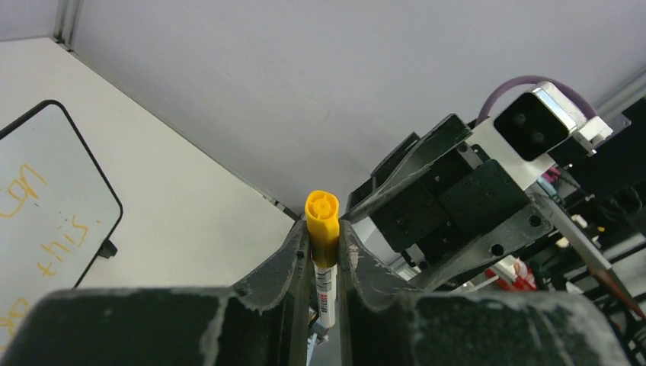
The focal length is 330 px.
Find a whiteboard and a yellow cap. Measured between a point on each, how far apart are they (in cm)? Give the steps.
Whiteboard: pixel (61, 210), depth ≈ 40.9 cm
Yellow cap: pixel (321, 203), depth ≈ 11.5 cm
Gap in the image plane ≈ 33.4 cm
Depth gap = 40.9 − 11.5 = 29.4 cm
Total distance = √(gap in the image plane² + depth gap²) = √(33.4² + 29.4²) = 44.5 cm
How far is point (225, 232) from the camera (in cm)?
67.3
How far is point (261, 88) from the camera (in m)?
0.76
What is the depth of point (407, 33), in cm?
64.2
